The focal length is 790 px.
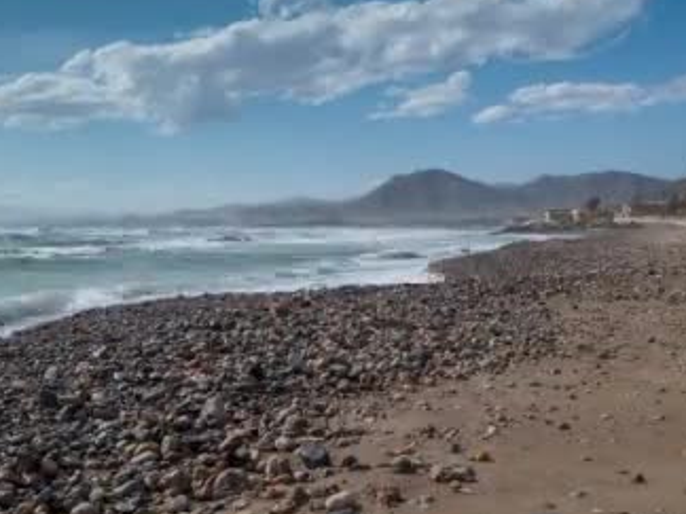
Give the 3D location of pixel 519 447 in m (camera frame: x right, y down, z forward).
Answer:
(1.27, 1.38, 5.96)

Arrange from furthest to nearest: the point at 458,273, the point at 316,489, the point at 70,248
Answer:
1. the point at 70,248
2. the point at 458,273
3. the point at 316,489

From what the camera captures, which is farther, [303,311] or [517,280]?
[517,280]

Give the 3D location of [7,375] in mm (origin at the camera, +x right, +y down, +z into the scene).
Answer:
(-3980, 1414, 9042)

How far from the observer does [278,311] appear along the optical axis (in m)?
14.3

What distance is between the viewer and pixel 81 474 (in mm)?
5392

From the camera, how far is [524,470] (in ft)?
17.8

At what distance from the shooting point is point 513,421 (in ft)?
21.8

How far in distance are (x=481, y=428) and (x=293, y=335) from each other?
17.0 ft

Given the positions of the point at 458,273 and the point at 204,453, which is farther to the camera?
the point at 458,273

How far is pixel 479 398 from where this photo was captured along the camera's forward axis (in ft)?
24.6

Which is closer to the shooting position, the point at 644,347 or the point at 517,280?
the point at 644,347

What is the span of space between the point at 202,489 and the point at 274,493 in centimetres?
47

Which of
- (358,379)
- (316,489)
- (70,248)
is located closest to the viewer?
(316,489)

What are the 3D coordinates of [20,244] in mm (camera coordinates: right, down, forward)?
(-23290, -881, 54803)

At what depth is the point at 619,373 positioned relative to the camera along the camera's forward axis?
848 cm

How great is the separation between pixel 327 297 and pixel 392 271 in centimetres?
1209

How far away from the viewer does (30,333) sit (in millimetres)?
12914

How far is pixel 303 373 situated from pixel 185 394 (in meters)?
1.43

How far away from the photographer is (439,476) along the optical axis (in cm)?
522

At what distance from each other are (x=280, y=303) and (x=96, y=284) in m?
10.6

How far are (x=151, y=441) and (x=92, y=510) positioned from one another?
1.41 meters

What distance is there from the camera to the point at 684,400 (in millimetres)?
7221
